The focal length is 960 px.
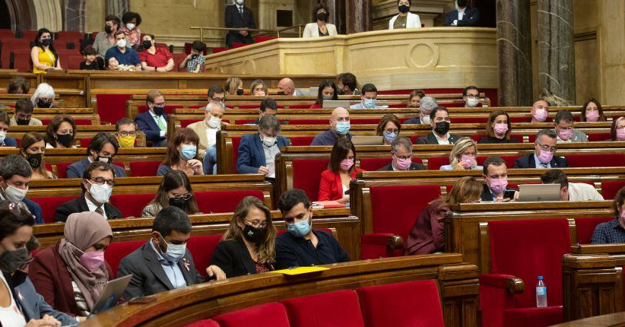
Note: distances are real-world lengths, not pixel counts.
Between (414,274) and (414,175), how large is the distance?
2275 millimetres

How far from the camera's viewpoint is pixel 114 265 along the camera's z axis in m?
3.86

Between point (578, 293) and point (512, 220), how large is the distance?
0.89m

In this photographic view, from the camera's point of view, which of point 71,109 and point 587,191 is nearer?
point 587,191

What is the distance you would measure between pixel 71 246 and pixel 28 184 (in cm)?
138

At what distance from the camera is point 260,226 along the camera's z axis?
4112 mm

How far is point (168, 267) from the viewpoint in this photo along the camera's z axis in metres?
3.66

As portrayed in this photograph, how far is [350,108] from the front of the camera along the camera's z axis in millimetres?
8972

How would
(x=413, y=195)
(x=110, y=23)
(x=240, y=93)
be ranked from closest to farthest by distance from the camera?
1. (x=413, y=195)
2. (x=240, y=93)
3. (x=110, y=23)

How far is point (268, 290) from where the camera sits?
296 centimetres

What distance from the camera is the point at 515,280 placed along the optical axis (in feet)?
14.1

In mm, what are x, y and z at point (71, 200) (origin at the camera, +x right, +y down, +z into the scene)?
(-1191, 182, 4720)

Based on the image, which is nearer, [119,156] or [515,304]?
[515,304]

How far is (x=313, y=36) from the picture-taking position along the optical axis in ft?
40.8

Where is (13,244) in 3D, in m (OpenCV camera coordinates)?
(-0.93, 0.25, 2.96)

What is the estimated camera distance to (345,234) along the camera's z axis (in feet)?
15.7

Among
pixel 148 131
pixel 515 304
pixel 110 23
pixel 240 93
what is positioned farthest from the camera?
pixel 110 23

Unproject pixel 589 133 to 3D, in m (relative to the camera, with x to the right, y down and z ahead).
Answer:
(2.44, -0.26, 8.46)

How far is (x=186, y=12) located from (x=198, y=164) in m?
12.0

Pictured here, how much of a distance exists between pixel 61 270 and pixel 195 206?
3.88 feet

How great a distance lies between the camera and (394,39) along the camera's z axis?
11843 millimetres

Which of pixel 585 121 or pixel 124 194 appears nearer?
pixel 124 194

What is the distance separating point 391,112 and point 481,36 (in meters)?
3.37
